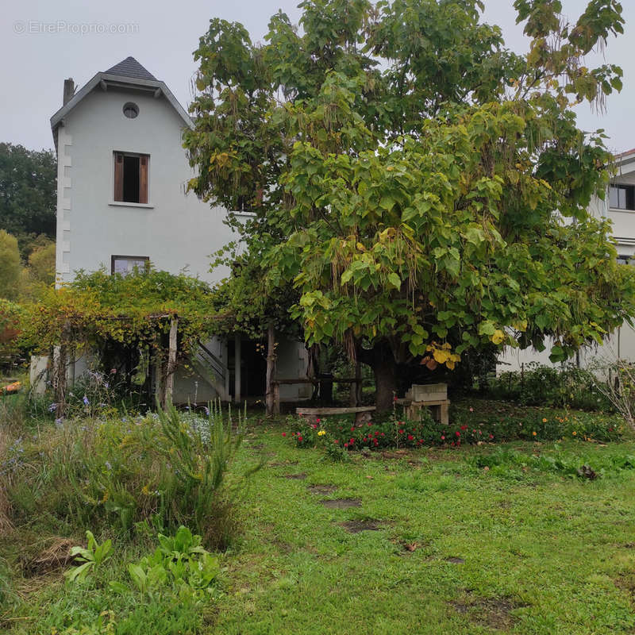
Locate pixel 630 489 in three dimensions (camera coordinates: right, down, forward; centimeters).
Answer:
(341, 187, 629)

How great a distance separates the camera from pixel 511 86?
32.2 feet

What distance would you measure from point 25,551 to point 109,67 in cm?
1440

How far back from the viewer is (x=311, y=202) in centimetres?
820

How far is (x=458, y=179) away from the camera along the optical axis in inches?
293

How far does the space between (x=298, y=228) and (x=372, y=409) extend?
11.4ft

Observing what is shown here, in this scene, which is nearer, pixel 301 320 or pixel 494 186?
pixel 494 186

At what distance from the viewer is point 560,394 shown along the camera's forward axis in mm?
14180

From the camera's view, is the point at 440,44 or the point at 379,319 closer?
the point at 379,319

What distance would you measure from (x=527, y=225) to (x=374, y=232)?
299 cm

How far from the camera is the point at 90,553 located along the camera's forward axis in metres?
4.00

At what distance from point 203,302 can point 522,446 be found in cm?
710

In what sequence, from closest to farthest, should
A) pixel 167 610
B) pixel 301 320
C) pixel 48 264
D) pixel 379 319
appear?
1. pixel 167 610
2. pixel 379 319
3. pixel 301 320
4. pixel 48 264

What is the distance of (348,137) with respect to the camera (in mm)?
8852

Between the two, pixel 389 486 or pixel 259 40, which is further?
pixel 259 40

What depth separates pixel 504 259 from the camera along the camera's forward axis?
8.38 m

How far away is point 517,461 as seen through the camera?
7.32 m

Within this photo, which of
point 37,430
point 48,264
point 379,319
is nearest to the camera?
point 37,430

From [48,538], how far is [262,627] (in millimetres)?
1898

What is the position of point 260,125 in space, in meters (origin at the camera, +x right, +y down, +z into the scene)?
(-1.09, -3.70, 11.10)

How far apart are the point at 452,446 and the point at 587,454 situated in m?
1.93

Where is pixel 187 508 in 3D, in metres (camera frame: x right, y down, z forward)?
(-1.04, 1.53, 4.63)

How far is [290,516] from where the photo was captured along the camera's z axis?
17.8 ft
